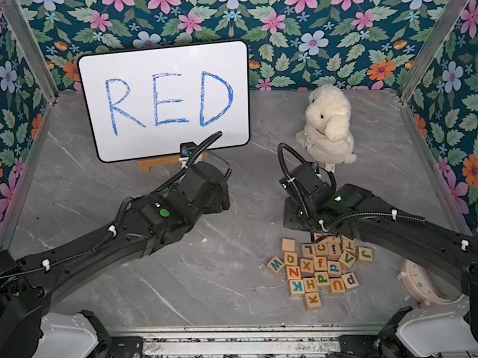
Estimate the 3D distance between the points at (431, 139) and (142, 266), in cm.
93.2
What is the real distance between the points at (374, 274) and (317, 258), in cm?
14.0
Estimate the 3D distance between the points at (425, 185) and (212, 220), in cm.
59.5
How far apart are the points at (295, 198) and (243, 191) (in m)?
0.322
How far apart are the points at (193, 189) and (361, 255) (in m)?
0.494
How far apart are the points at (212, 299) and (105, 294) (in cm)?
24.3
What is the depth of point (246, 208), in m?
0.979
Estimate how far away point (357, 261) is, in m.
0.865
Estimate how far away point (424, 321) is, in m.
0.591
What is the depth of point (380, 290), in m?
0.837
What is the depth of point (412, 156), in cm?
107.6
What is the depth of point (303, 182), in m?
0.670
